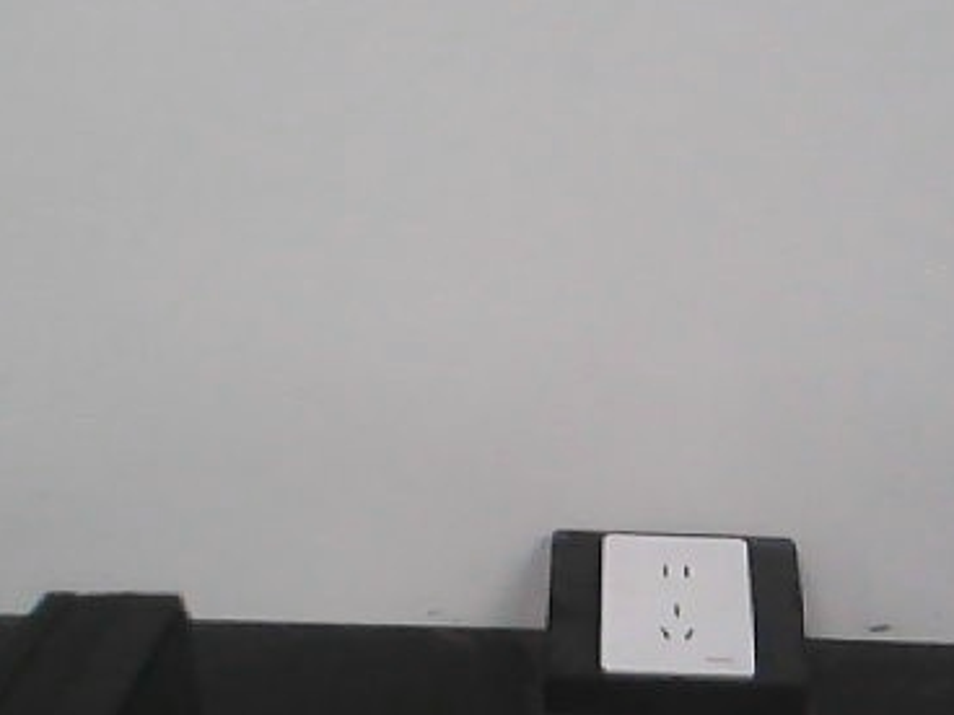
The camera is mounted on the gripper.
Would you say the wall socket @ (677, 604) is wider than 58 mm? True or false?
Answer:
true
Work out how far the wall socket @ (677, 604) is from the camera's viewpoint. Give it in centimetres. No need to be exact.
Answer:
~74 cm
